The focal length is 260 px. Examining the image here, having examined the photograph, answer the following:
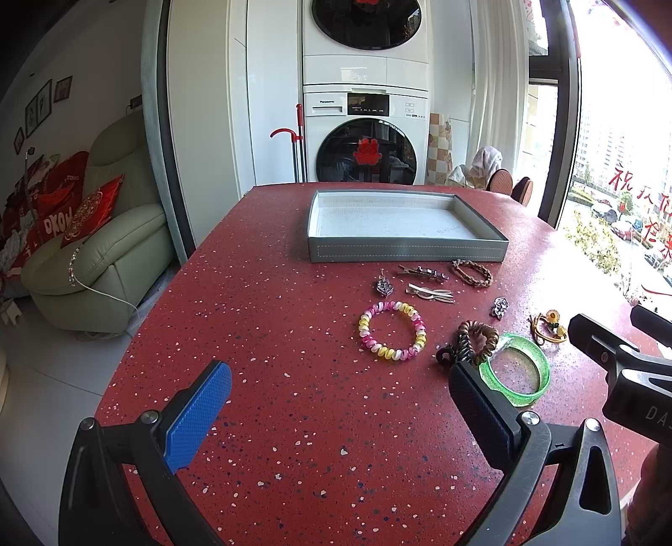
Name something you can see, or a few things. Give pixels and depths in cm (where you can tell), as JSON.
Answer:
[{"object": "pink-yellow bead bracelet", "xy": [392, 330]}, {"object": "pale green sofa", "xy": [97, 261]}, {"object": "empty grey tray", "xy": [407, 250], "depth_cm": 32.3}, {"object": "brown coil hair tie", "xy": [474, 339]}, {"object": "green bangle", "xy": [515, 374]}, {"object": "braided brown bracelet", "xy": [472, 272]}]

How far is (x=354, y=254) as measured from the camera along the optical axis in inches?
12.84

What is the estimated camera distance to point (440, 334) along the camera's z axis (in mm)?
232

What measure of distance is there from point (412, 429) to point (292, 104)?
1275 millimetres

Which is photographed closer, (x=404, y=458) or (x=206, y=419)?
(x=206, y=419)

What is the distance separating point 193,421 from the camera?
0.234ft

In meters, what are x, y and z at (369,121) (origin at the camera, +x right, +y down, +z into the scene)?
(0.143, -0.764, 1.014)

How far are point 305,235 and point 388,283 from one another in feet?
0.57

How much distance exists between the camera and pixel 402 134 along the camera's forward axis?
1057mm

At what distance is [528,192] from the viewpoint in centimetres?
79.8

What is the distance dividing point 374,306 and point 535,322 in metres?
0.19

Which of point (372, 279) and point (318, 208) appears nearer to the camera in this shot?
point (372, 279)

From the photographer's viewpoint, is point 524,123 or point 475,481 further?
point 524,123

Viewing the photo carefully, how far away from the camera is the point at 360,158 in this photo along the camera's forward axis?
1.12 meters

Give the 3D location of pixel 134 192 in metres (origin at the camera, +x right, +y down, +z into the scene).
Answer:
(-1.031, -0.475, 0.938)

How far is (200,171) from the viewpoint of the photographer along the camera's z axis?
2.776 ft

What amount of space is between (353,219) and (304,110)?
88.6 centimetres

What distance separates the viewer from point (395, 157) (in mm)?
1127
